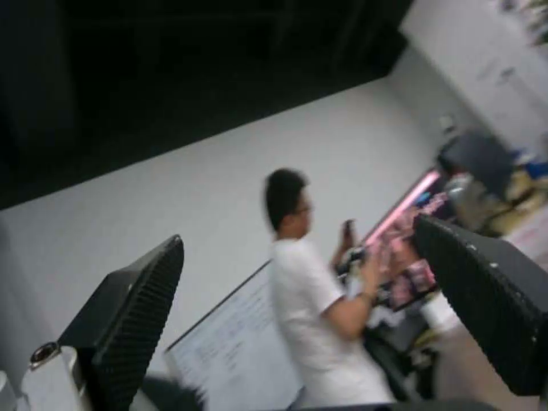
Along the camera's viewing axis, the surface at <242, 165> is 3.21 m out.
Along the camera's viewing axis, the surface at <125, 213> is 2.40 m out.
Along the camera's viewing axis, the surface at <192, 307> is 2.34 m out.
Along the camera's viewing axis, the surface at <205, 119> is 2.90 m out.
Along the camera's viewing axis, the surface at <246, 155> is 3.22 m out.
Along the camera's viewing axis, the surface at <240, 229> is 2.91 m out.
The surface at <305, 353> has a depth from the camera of 1.06 m.
